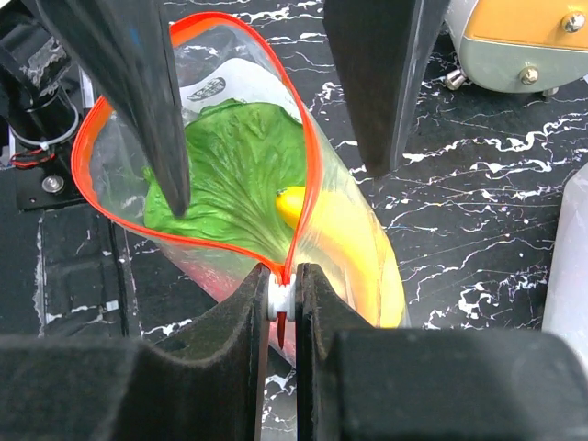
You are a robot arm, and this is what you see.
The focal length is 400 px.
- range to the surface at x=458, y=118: 0.535 metres
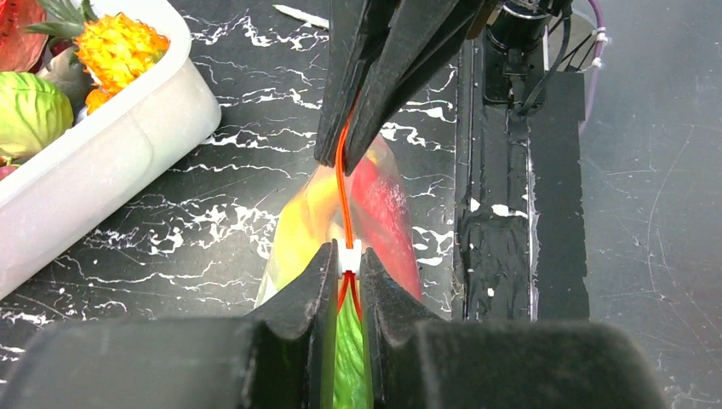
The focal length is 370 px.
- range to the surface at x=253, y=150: 0.452 metres
